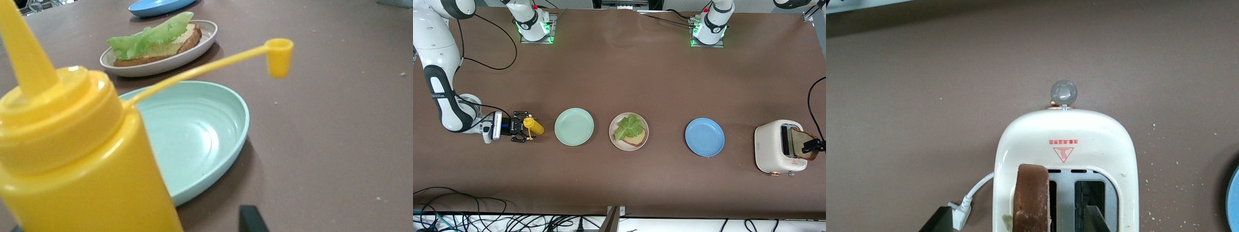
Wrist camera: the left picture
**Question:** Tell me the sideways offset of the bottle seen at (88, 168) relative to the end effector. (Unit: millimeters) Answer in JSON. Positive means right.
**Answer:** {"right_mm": -10}

